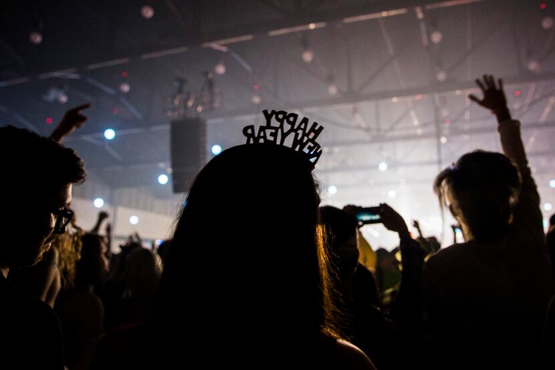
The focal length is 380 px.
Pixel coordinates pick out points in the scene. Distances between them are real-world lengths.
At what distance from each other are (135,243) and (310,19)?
3834 mm

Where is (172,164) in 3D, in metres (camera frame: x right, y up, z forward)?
(-2.09, 0.41, 7.53)

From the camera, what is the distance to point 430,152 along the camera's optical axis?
14.5m

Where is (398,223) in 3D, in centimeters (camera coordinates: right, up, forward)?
(51, -16, 161)

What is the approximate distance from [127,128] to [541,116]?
1188cm

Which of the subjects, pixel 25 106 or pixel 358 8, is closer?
pixel 358 8

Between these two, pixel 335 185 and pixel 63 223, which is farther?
pixel 335 185

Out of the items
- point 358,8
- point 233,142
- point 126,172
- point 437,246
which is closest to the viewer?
point 437,246

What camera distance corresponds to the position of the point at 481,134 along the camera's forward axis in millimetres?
12836

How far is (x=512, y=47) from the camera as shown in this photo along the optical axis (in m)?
7.61

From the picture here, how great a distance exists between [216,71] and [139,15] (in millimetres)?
1954

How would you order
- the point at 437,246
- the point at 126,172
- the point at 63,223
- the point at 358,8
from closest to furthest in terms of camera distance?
the point at 63,223, the point at 437,246, the point at 358,8, the point at 126,172

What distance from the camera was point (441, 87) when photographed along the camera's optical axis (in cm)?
776

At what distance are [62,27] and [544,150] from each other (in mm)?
15526

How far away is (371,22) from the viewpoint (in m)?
6.77

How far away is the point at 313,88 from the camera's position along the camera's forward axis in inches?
368

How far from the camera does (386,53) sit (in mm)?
7770

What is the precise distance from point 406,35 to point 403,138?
4660 mm

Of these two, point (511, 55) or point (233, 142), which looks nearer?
point (511, 55)

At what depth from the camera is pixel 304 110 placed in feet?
29.7

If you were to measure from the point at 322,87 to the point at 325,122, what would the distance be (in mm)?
2063

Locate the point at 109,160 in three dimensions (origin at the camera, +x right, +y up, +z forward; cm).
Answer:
(-662, 95, 1491)

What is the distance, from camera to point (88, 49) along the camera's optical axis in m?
7.72
